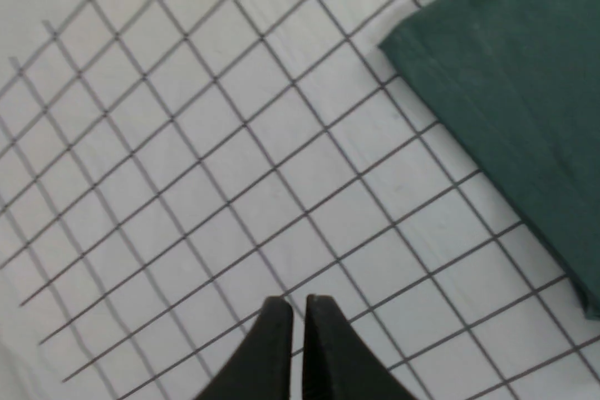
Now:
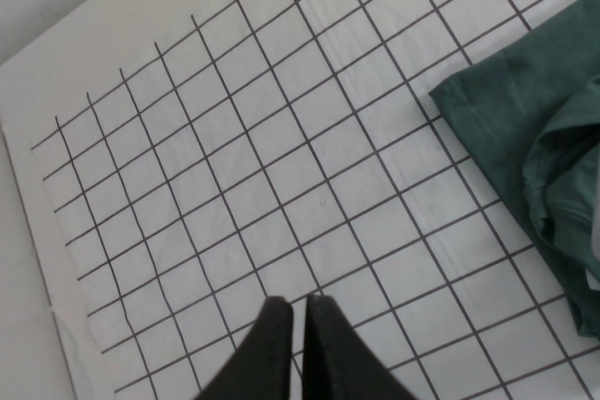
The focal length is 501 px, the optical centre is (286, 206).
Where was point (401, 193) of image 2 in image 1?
[362, 176]
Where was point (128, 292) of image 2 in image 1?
[77, 315]
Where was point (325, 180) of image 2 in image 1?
[273, 168]
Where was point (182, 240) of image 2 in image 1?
[124, 253]
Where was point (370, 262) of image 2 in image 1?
[338, 259]
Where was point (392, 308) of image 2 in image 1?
[370, 308]
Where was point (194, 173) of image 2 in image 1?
[122, 174]
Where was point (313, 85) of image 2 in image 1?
[239, 54]
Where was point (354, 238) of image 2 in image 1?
[316, 233]
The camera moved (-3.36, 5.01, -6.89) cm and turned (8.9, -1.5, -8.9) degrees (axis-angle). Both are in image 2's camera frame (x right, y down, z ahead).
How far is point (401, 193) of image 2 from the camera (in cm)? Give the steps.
In image 1: (362, 176)
Lens distortion: small
Corrected for the turn = (362, 176) rotated by (-8.9, 1.5, 8.9) degrees = (374, 267)
Disparity in y = 267 - 193 = 74 px
Pixels from centre = 267 - 206 = 61 px
Depth = (focal length × move down - pixels from centre × move ahead) / disparity = (501 × 5.01 - 61 × (-6.89)) / 74 = (2510.01 - (-420.29)) / 74 = 2930.3 / 74 = 39.6 cm
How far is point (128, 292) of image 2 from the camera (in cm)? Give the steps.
In image 1: (77, 315)
Lens distortion: small
Corrected for the turn = (77, 315) rotated by (-8.9, 1.5, 8.9) degrees = (63, 363)
Disparity in y = 363 - 292 = 71 px
Pixels from centre = 363 - 206 = 157 px
Depth = (focal length × move down - pixels from centre × move ahead) / disparity = (501 × 5.01 - 157 × (-6.89)) / 71 = (2510.01 - (-1081.73)) / 71 = 3591.74 / 71 = 50.6 cm
